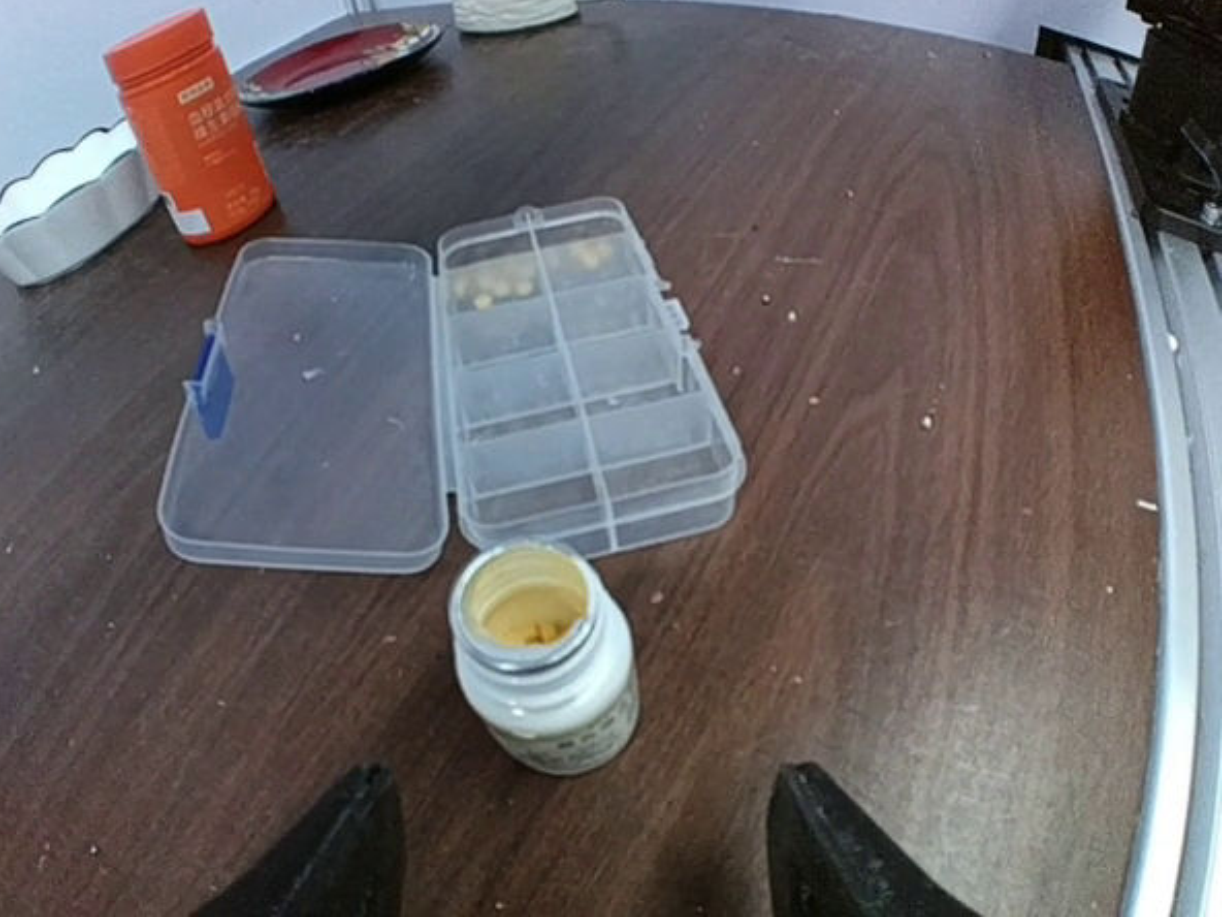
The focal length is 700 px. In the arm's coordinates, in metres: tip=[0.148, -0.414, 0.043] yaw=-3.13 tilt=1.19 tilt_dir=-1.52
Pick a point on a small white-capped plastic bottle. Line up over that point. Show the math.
Small white-capped plastic bottle: pixel (517, 591)
Spot straight below the gripper: (605, 841)
Gap right in the image: about -0.010 m
Gap up in the image: about 0.030 m
Image right, in the arm's axes = (cos(yaw), sin(yaw)) = (cos(-3.13), sin(-3.13)) = (-1.000, -0.012)
Image up, in the arm's axes = (-sin(yaw), cos(yaw)) = (0.012, -1.000)
Move = gap right * image right + gap up * image up = -0.010 * (-1.000, -0.012) + 0.030 * (0.012, -1.000) = (0.010, -0.030) m
Target = tip + move = (0.148, -0.414) + (0.010, -0.030) = (0.158, -0.444) m
Length of the move = sqrt(0.010^2 + (-0.030)^2) = 0.032 m
Already lined up (within 0.02 m)? 0.032 >= 0.02, so no
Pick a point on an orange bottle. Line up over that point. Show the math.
Orange bottle: pixel (170, 71)
Spot straight below the gripper: (605, 841)
Gap right in the image: about -0.171 m
Gap up in the image: about 0.248 m
Image right, in the arm's axes = (cos(yaw), sin(yaw)) = (cos(-3.13), sin(-3.13)) = (-1.000, -0.012)
Image up, in the arm's axes = (-sin(yaw), cos(yaw)) = (0.012, -1.000)
Move = gap right * image right + gap up * image up = -0.171 * (-1.000, -0.012) + 0.248 * (0.012, -1.000) = (0.174, -0.246) m
Target = tip + move = (0.148, -0.414) + (0.174, -0.246) = (0.322, -0.660) m
Length of the move = sqrt(0.174^2 + (-0.246)^2) = 0.301 m
Already lined up (within 0.02 m)? 0.301 >= 0.02, so no
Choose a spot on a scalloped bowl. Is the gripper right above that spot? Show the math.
Scalloped bowl: pixel (87, 193)
Spot straight below the gripper: (605, 841)
Gap right in the image: about -0.263 m
Gap up in the image: about 0.266 m
Image right, in the arm's axes = (cos(yaw), sin(yaw)) = (cos(-3.13), sin(-3.13)) = (-1.000, -0.012)
Image up, in the arm's axes = (-sin(yaw), cos(yaw)) = (0.012, -1.000)
Move = gap right * image right + gap up * image up = -0.263 * (-1.000, -0.012) + 0.266 * (0.012, -1.000) = (0.266, -0.263) m
Target = tip + move = (0.148, -0.414) + (0.266, -0.263) = (0.414, -0.677) m
Length of the move = sqrt(0.266^2 + (-0.263)^2) = 0.374 m
Lined up (within 0.02 m)? 0.374 >= 0.02, so no
